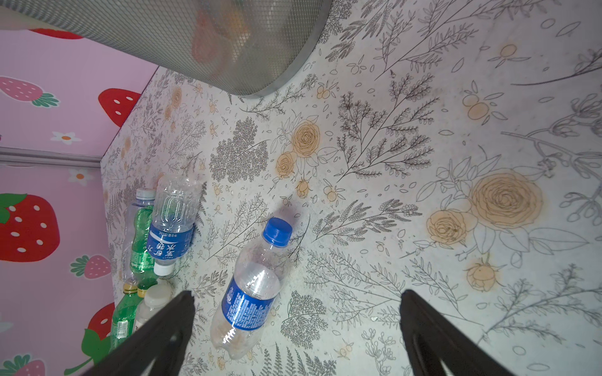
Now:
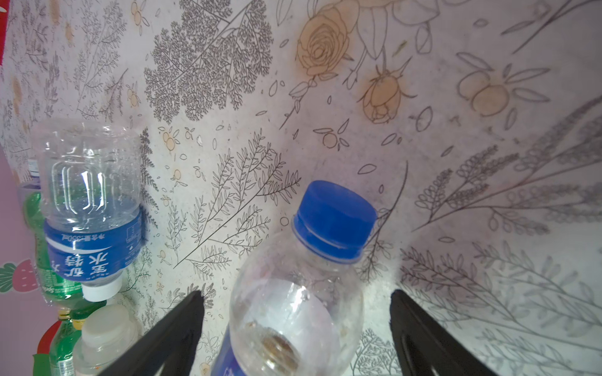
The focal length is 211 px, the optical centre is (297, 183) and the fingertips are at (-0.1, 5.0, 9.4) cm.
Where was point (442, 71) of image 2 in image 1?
[319, 183]
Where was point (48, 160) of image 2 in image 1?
[164, 195]
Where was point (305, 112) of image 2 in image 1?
[277, 188]
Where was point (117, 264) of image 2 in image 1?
[177, 253]
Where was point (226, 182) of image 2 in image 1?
[241, 214]
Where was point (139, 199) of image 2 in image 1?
[194, 219]
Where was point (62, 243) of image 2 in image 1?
[158, 236]
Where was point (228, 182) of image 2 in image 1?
[242, 214]
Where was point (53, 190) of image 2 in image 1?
[162, 209]
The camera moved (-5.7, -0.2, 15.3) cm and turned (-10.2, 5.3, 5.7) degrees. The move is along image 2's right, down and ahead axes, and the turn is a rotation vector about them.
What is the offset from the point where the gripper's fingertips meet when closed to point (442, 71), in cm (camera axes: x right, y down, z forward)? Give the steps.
Same point in image 1: (319, 183)
Lens distortion: small
Without the rotation = (319, 183) rotated by (10.2, -5.3, -5.7) degrees = (298, 144)
Disparity in x = 298 - 442 = -144 px
Pixels from centre = 298 - 297 = 1 px
Depth = (focal length * move right - pixels from centre * move ahead) / disparity = (211 * (-5.7) - 1 * 15.3) / (-144) = (-1202.7 - 15.3) / (-144) = -1218 / (-144) = 8.5 cm
Right of the camera ~ 5.8 cm
Down from the camera ~ -4.2 cm
From the fingertips = (right, down, depth) - fingertips = (5.8, -4.2, 8.5) - (-0.1, 5.0, 9.4) = (5.9, -9.2, -0.9) cm
Would closing now pinch that exact spot? no
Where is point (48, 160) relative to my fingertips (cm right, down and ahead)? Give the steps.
Same point in image 1: (164, 195)
Lens distortion: small
Without the rotation = (164, 195) rotated by (10.2, -5.3, -5.7) degrees = (135, 172)
Disparity in x = 135 - 48 = 87 px
Pixels from centre = 135 - 297 = -162 px
Depth = (focal length * move right - pixels from centre * move ahead) / disparity = (211 * (-5.7) - (-162) * 15.3) / 87 = (-1202.7 - (-2478.6)) / 87 = 1275.9 / 87 = 14.7 cm
Right of the camera = (x - centre x) * depth / focal length = (48 - 297) * 14.7 / 211 = -17.3 cm
Down from the camera = (y - centre y) * depth / focal length = (160 - 183) * 14.7 / 211 = -1.6 cm
From the fingertips = (right, down, depth) - fingertips = (-17.3, -1.6, 14.7) - (-0.1, 5.0, 9.4) = (-17.2, -6.6, 5.3) cm
Would closing now pinch that exact spot? no
